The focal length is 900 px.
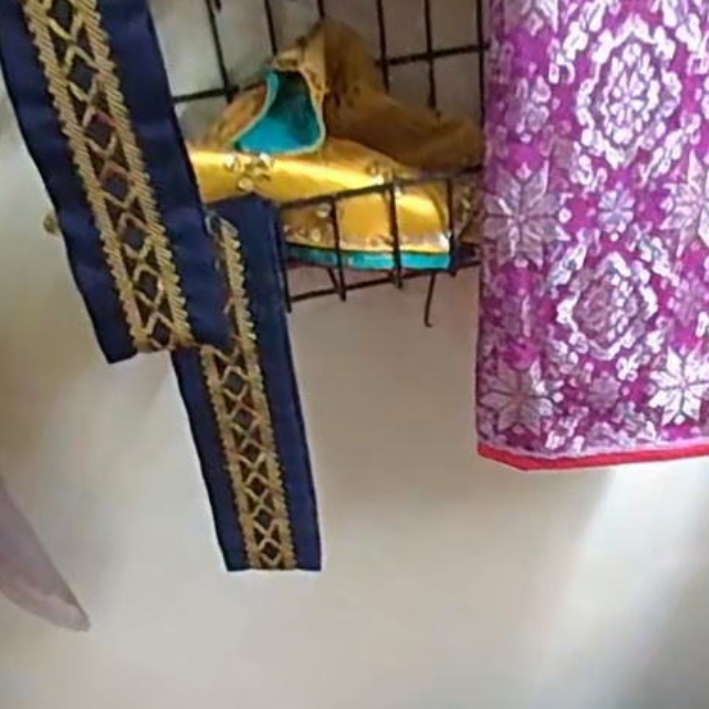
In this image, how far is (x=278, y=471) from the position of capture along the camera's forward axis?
16.59 inches

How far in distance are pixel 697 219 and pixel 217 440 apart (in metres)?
0.240

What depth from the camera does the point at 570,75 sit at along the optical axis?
0.368 m

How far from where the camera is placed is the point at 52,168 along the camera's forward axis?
0.334 m

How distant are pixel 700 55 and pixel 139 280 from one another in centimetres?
24.3

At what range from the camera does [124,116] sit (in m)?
0.330

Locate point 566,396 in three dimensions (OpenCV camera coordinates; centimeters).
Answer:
(10.6, 2.2, 44.5)

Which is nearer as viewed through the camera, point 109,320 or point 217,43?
point 109,320

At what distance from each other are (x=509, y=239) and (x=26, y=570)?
35.5 cm

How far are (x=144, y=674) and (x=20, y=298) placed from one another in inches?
13.44

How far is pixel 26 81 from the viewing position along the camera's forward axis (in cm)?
31.9

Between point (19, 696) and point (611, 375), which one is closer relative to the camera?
point (611, 375)

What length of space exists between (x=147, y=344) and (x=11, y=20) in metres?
0.118

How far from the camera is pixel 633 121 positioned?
1.259 feet

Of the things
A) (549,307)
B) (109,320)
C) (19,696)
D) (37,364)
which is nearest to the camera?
(109,320)

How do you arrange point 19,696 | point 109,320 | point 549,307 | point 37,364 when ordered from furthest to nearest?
point 19,696 → point 37,364 → point 549,307 → point 109,320

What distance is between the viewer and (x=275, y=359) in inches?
15.51

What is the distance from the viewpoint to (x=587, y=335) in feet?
1.404

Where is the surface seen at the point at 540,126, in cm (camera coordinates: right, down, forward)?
(7.6, -9.1, 37.5)

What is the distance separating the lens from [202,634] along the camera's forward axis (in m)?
0.675

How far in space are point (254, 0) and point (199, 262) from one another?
15.5cm

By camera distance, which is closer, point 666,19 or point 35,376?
point 666,19

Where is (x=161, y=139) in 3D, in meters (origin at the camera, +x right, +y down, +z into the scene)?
(-0.067, -0.073, 0.332)
